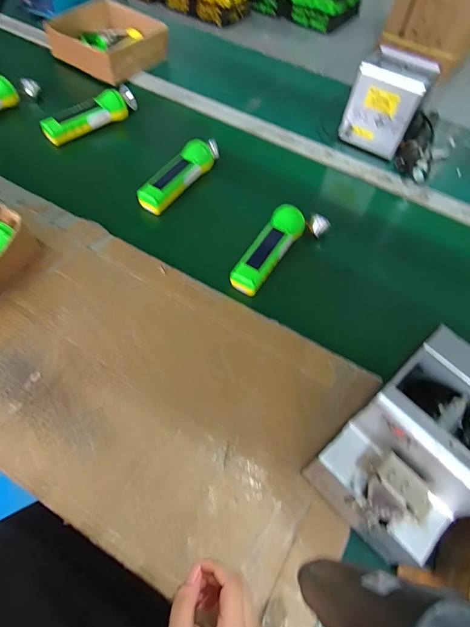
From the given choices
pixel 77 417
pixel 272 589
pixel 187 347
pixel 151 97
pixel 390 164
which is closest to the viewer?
pixel 272 589

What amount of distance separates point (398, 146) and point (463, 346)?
53.4cm

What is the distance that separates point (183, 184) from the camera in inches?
26.75

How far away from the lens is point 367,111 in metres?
0.74

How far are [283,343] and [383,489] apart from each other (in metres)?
0.23

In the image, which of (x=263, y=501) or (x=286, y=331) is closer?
(x=263, y=501)

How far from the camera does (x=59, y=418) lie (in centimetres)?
45.7

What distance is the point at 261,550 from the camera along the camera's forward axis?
0.40 m

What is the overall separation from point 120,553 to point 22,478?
5.28 inches

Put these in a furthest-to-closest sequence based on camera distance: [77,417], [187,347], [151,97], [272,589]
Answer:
[151,97], [187,347], [77,417], [272,589]

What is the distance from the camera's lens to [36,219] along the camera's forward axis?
0.61 metres

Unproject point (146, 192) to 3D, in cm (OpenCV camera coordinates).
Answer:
(-14.8, -20.2, 63.7)

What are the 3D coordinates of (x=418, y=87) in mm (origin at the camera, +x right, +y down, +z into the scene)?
(326, -402, 676)

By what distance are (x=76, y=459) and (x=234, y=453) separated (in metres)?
0.18

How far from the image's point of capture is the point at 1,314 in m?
0.52

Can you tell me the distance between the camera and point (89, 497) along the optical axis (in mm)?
416

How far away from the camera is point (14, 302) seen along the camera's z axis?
53.3 centimetres

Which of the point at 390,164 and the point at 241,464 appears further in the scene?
the point at 390,164

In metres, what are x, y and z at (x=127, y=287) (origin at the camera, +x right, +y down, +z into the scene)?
(-0.157, -0.038, 0.555)

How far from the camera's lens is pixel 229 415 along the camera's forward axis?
472 mm

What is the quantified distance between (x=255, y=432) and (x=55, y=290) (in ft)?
1.14

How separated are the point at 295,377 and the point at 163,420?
0.18 metres

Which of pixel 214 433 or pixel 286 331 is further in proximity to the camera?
pixel 286 331
